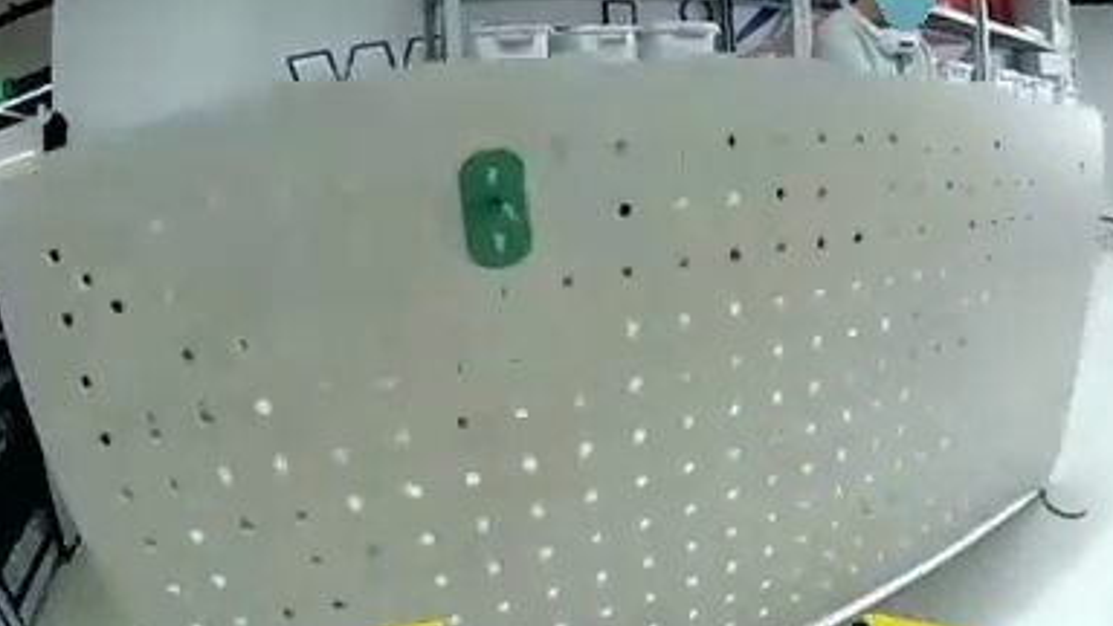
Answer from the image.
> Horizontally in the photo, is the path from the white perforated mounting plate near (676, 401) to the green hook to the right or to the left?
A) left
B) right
A
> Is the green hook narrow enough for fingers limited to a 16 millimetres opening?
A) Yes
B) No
B
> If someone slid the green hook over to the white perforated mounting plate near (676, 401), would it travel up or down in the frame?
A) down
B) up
A
